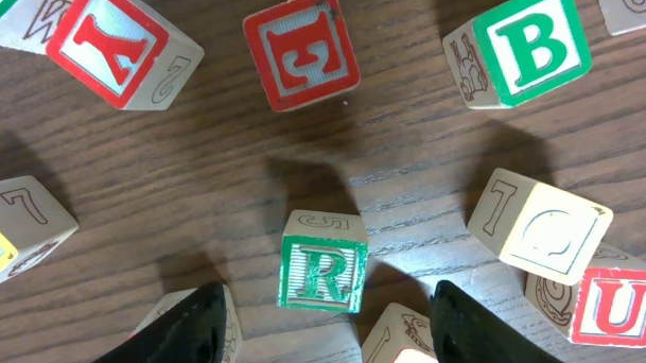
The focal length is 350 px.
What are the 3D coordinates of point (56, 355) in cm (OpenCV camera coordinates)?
(-12.7, 8.3, 16.4)

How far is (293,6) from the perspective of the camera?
10.3 centimetres

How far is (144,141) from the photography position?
0.143 m

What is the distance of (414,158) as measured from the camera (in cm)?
14.2

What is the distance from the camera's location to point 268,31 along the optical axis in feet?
0.343

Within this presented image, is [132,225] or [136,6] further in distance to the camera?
[132,225]

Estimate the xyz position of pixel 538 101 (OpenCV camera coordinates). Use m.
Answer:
(0.087, -0.032, 0.137)

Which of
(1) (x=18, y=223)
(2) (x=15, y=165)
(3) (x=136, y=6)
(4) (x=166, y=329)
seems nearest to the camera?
(4) (x=166, y=329)

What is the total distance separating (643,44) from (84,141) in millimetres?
228

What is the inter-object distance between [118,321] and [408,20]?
183 mm

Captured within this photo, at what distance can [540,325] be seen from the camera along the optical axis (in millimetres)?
156

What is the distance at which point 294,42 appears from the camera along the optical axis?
0.105 meters

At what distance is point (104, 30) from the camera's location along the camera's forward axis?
106mm

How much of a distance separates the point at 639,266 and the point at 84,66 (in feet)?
0.655

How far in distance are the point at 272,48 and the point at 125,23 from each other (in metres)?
0.046

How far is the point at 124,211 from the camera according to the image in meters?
0.150

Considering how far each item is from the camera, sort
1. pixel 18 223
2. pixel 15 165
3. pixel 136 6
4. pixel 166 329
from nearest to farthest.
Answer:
pixel 166 329 < pixel 136 6 < pixel 18 223 < pixel 15 165

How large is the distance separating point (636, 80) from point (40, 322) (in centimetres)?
27.9

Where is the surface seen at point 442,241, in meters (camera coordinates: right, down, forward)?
(0.052, 0.026, 0.149)

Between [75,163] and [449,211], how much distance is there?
0.160 m

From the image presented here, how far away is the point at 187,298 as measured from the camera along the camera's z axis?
0.082 m

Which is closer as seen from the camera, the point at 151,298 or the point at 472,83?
the point at 472,83

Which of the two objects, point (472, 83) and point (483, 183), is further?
point (483, 183)
